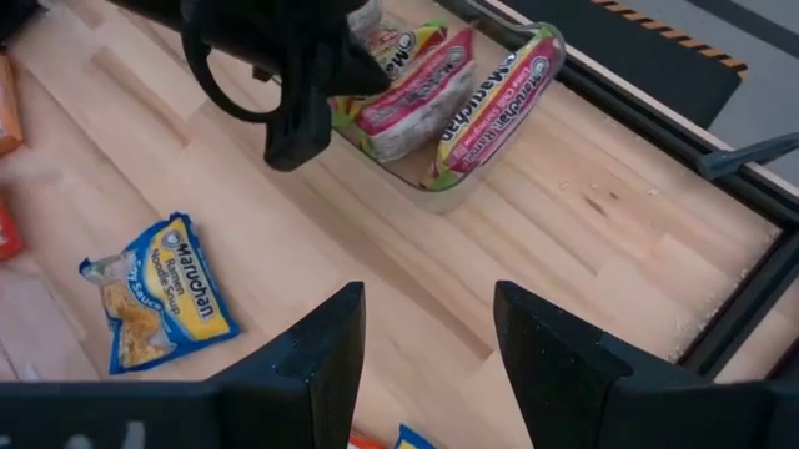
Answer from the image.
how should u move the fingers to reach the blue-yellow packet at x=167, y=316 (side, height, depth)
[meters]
Left by 0.222m, then down by 0.153m, then forward by 0.225m
